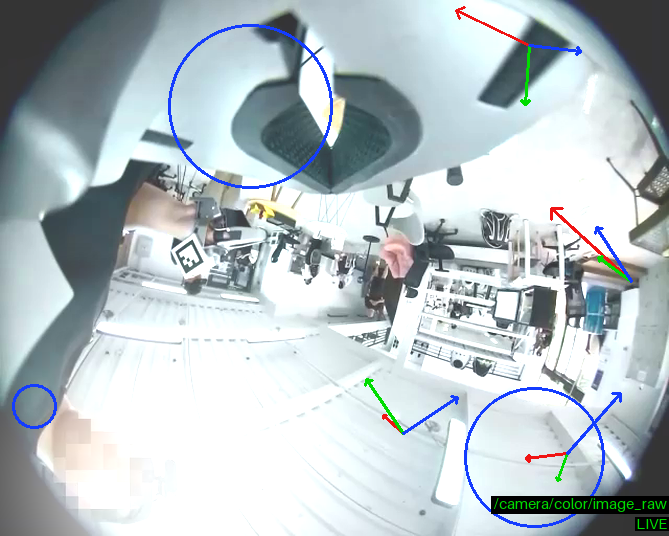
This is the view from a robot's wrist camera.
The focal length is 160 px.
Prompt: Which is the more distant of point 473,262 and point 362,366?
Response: point 362,366

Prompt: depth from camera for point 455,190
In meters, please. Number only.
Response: 1.34

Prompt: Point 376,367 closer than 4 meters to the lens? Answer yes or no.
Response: Yes.

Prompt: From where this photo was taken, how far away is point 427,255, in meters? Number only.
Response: 2.06

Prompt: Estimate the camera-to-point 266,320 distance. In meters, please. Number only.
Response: 4.19

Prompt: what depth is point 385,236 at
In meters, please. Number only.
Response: 3.21

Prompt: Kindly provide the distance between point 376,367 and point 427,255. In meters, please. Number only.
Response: 2.45

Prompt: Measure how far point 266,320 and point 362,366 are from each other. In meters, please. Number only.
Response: 2.86

